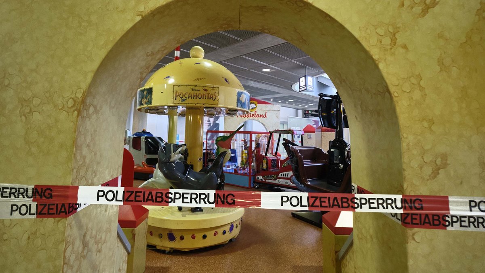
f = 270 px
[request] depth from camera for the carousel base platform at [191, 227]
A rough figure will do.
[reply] 3.4 meters
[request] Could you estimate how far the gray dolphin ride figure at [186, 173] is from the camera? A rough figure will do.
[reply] 3.8 meters
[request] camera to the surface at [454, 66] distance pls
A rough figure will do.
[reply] 1.7 meters
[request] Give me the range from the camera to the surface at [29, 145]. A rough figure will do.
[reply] 1.7 meters
